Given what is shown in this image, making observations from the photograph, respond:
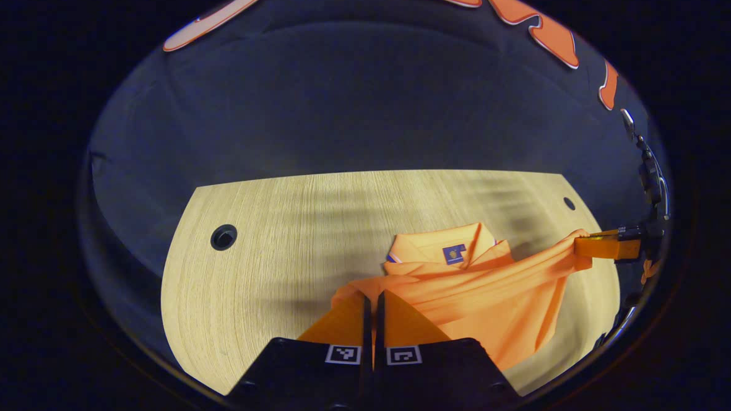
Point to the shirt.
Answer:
(473, 298)

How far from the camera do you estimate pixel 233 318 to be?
18.9 cm

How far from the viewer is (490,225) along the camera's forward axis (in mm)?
311

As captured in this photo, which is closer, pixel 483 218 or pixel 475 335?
pixel 475 335

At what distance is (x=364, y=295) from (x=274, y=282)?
0.169 metres

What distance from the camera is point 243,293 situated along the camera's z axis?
0.220 meters

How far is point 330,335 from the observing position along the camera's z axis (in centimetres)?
7.9

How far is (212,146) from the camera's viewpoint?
28.7 cm

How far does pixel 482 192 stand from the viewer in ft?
1.216

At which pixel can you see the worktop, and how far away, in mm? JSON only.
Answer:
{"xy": [275, 241], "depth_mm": 285}

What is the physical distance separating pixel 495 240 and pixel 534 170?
14.67 inches

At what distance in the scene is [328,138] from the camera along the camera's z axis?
315 mm

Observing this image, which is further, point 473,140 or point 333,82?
point 473,140

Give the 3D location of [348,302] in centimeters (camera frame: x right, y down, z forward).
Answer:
(-1.2, 7.5, 12.1)

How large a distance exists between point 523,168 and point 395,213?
419mm

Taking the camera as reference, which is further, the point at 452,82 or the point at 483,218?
the point at 483,218

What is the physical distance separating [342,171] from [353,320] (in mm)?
332

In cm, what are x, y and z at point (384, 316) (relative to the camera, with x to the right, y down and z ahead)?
(1.0, 7.5, 10.1)

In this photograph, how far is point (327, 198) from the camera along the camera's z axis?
0.350m
